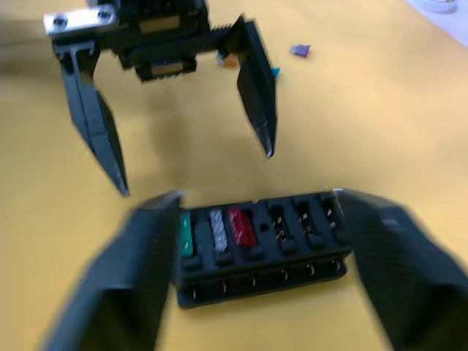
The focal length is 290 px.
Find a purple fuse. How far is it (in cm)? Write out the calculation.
Location: (300, 50)
Edges: (290, 50), (308, 51)
Span in pixels = sqrt((308 - 290)^2 + (51 - 50)^2) = 18 px
True span: about 1.9 cm
Distance from the camera = focal length * true span / span in pixels = 290 * 1.9 / 18 = 30.6 cm
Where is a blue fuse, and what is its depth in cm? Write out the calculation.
Location: (215, 215)
Edges: (215, 211), (222, 252)
Span in pixels = sqrt((222 - 215)^2 + (252 - 211)^2) = 42 px
True span: about 2.1 cm
Distance from the camera = focal length * true span / span in pixels = 290 * 2.1 / 42 = 14.5 cm
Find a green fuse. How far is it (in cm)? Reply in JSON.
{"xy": [186, 221], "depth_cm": 14.1}
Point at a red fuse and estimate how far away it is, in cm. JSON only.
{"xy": [241, 224], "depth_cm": 14.1}
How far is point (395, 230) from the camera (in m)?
0.071
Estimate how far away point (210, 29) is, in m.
0.164
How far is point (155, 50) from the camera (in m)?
0.157
